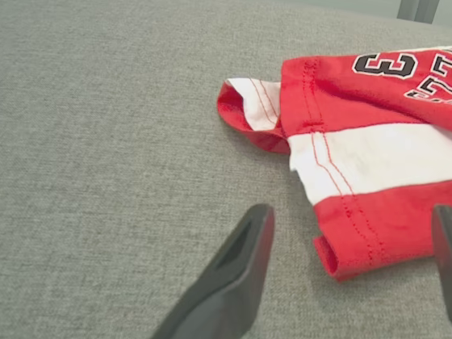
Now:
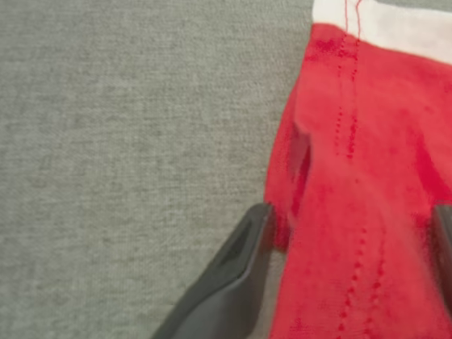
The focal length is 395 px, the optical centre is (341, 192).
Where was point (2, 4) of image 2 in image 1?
[238, 7]
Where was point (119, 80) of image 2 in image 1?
[293, 37]
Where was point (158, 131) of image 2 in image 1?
[311, 53]
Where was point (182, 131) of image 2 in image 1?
[320, 55]
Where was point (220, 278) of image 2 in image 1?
on the gripper
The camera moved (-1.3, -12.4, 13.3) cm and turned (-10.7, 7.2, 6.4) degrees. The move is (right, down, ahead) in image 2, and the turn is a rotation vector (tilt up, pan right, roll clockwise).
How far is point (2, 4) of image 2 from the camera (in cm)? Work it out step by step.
In image 1: (238, 7)
Lens distortion: too large to triangulate
Depth by eye ≈ 14.2 cm
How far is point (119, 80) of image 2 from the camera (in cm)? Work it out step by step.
In image 1: (293, 37)
Lens distortion: small
With the camera's turn undone = (293, 37) rotated by (10.7, -7.2, -6.4) degrees = (210, -52)
Disparity in y = -52 − 80 = -132 px
Pixels from centre = -52 − 192 = -244 px
Depth = (focal length × move down − pixels from centre × move ahead) / disparity = (395 × (-12.4) − (-244) × 13.3) / (-132) = (-4898 − (-3245.2)) / (-132) = -1652.8 / (-132) = 12.5 cm
